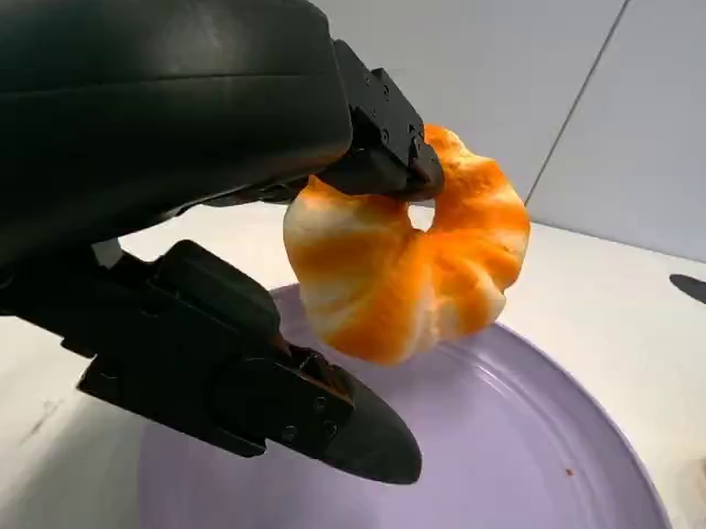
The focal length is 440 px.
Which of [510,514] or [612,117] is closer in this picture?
[510,514]

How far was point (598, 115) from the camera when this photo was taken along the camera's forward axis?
391 mm

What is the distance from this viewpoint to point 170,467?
151 millimetres

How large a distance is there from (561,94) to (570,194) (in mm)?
98

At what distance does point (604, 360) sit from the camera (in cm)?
27.2

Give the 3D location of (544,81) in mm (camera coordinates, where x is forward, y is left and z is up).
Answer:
(383, -170, 163)

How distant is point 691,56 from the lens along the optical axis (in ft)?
1.18

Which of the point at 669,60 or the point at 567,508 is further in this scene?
the point at 669,60

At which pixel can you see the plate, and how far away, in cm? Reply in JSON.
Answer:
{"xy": [531, 465], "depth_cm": 18.2}

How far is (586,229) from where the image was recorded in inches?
17.51

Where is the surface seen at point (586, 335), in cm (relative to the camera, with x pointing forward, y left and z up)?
(29.2, -15.8, -4.8)

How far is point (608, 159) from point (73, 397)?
17.82 inches

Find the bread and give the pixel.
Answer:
(409, 265)

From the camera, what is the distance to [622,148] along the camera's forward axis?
1.318 ft

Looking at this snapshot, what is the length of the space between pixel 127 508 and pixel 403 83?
379 mm

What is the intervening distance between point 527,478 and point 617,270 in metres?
0.28

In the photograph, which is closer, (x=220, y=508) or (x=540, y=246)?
(x=220, y=508)

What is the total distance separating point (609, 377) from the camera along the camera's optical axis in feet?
0.85

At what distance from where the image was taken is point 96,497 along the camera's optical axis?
151 millimetres
